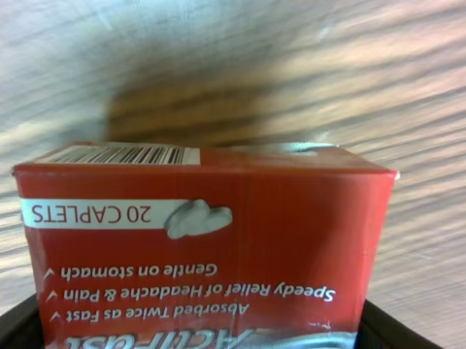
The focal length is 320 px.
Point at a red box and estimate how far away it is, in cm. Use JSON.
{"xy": [203, 246], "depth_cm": 6.1}
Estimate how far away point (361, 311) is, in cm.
6.6
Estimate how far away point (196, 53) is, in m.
0.101
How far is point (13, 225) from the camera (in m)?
0.117
